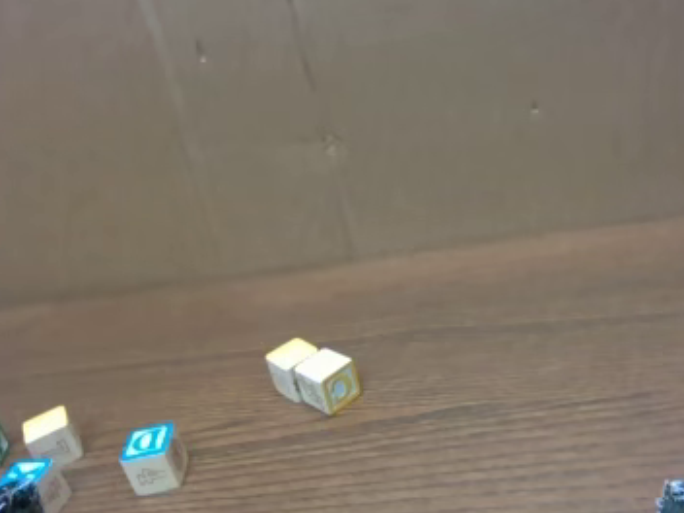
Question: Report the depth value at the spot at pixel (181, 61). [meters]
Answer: 0.613 meters.

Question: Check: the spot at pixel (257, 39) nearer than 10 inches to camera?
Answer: No.

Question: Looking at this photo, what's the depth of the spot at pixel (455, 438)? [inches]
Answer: 14.6 inches.

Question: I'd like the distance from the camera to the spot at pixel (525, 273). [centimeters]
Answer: 53.8 centimeters.

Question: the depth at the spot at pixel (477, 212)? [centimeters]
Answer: 61.0 centimeters.

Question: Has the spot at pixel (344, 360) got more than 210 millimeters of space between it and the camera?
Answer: Yes.

